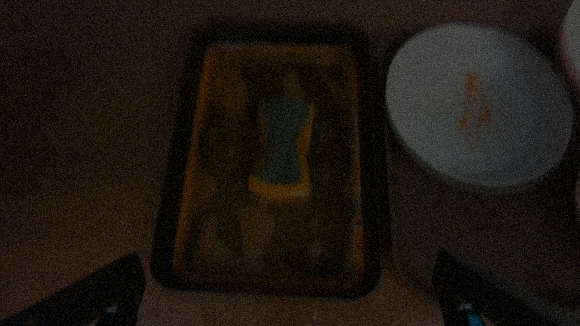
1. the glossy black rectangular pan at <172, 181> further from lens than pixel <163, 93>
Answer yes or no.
No.
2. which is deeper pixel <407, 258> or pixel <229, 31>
pixel <229, 31>
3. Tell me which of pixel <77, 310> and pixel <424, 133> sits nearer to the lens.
pixel <77, 310>
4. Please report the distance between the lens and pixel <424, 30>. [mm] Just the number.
341
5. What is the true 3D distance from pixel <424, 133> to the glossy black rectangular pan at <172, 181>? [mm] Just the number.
262
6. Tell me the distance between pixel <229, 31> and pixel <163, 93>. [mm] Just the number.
105
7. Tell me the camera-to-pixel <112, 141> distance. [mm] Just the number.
315
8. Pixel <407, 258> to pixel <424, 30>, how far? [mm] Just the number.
258
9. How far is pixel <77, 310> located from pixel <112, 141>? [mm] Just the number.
292
